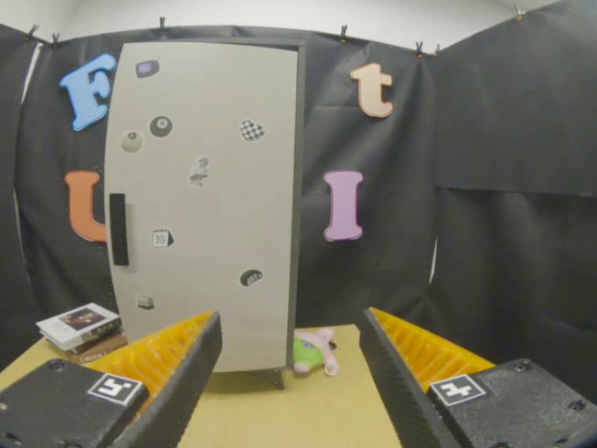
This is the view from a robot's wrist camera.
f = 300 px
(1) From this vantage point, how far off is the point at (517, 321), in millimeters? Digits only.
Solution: 721
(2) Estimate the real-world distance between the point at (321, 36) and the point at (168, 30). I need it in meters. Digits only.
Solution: 0.667
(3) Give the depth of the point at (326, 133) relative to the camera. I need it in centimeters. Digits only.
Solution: 107.9
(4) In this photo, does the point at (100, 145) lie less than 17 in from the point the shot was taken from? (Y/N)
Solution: N.
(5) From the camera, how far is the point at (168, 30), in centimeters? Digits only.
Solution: 86.5
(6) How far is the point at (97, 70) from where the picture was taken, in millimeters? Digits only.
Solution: 814
